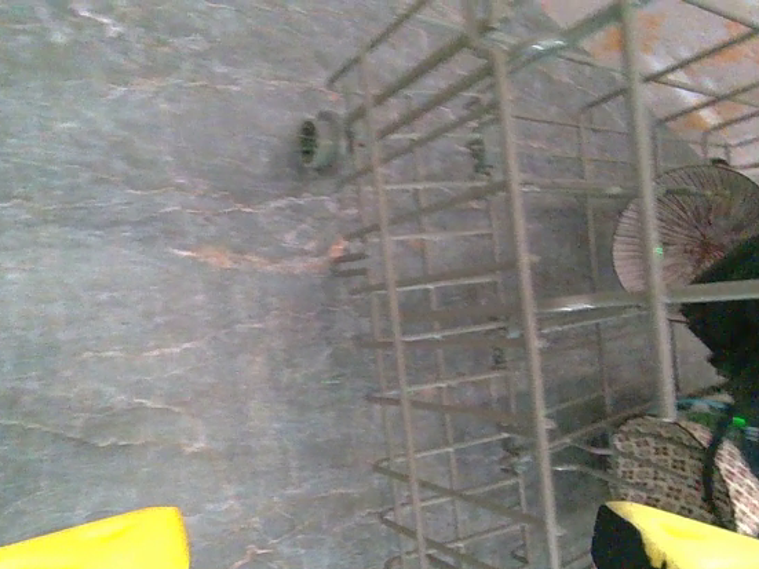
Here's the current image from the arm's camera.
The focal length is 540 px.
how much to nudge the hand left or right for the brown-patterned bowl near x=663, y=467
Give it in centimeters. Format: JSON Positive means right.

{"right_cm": 19.9}

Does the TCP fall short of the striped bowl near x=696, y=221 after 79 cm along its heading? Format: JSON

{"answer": false}

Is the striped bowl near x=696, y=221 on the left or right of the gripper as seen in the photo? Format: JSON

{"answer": "right"}

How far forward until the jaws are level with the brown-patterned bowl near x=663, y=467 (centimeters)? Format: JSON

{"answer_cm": 24.1}

